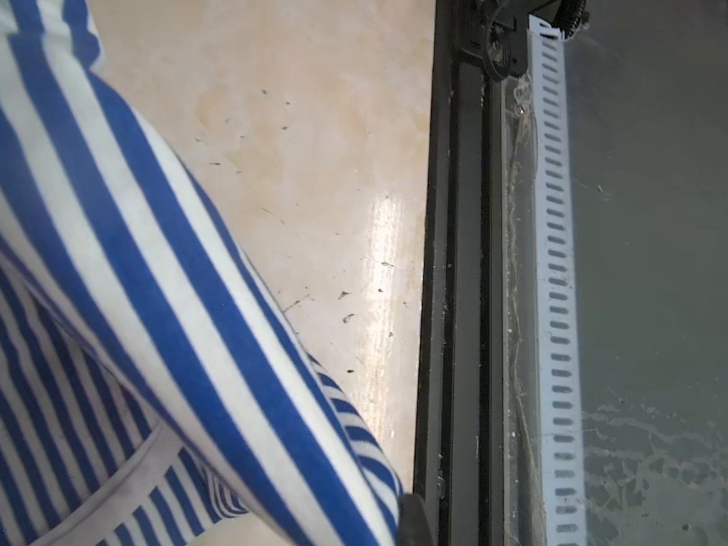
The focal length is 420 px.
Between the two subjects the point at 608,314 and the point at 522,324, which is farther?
the point at 608,314

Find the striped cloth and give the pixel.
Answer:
(138, 293)

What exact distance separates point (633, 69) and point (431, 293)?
0.335 m

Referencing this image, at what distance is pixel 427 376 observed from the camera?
277 mm

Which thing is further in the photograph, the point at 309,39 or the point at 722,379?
the point at 722,379

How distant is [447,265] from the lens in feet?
1.013

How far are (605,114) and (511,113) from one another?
0.114m

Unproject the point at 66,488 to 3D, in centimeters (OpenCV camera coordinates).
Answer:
(-14.3, 9.8, 20.3)

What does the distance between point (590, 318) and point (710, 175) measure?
0.793 feet

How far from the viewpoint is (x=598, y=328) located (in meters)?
0.331

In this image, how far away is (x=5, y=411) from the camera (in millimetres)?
204

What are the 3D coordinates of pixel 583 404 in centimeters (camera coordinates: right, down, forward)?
(16.7, 9.4, 30.9)

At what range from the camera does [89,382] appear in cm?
21.7

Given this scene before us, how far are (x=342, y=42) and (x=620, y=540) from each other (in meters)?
0.399

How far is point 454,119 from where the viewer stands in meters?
0.343

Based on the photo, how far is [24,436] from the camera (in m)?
0.204

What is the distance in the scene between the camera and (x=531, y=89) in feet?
1.211

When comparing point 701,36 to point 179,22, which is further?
point 701,36
